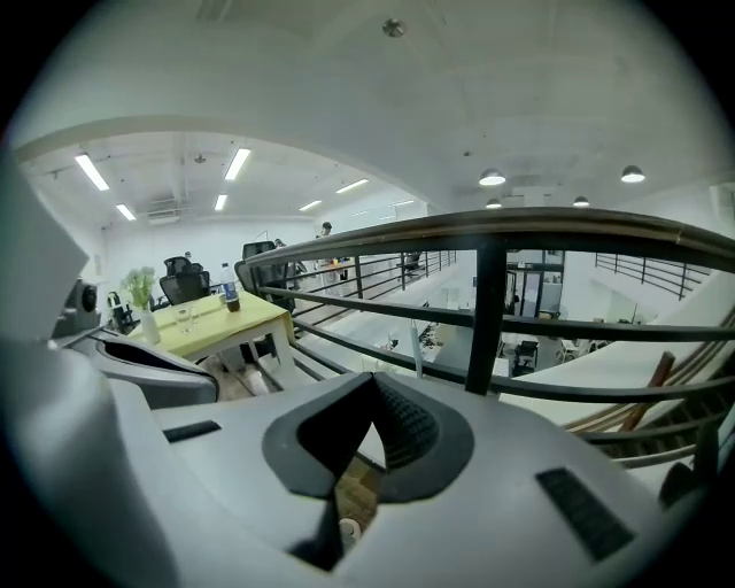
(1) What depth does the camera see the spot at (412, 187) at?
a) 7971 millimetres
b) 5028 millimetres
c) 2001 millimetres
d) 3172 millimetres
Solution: d
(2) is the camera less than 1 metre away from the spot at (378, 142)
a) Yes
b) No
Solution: b
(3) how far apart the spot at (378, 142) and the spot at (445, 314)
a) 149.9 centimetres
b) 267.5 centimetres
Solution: b
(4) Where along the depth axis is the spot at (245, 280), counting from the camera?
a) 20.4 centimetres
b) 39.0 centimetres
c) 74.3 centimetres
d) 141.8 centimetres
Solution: d
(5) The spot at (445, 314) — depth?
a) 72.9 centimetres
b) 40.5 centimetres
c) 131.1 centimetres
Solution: b
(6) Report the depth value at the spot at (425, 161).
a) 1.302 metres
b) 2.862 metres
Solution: b
